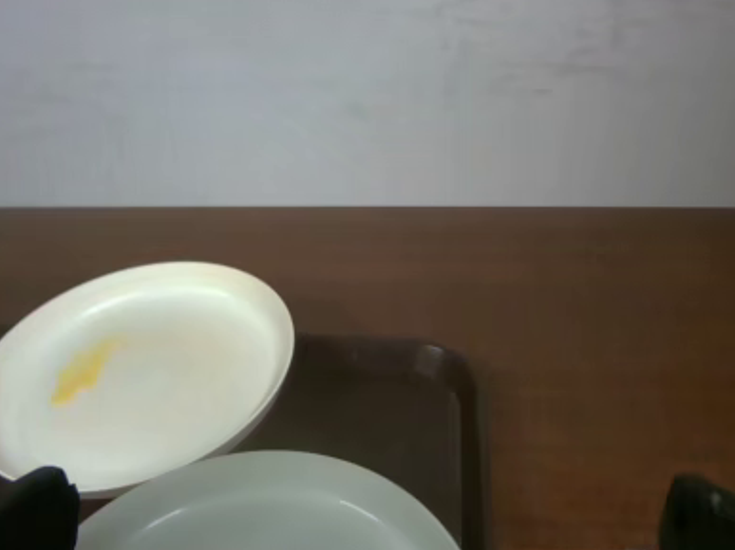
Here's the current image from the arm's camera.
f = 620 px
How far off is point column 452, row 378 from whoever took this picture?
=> about 39 cm
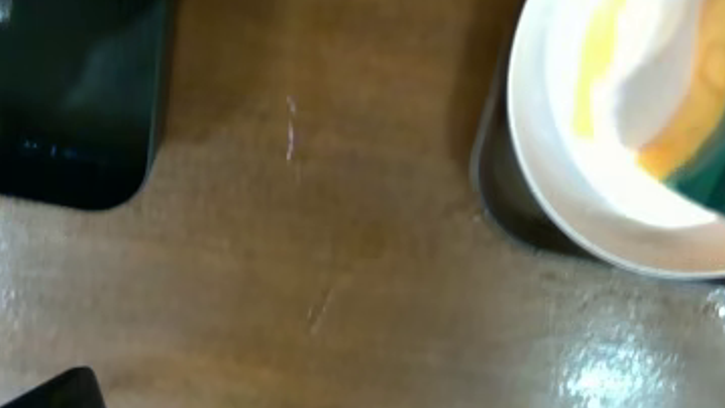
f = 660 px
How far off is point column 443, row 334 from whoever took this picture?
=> about 34 cm
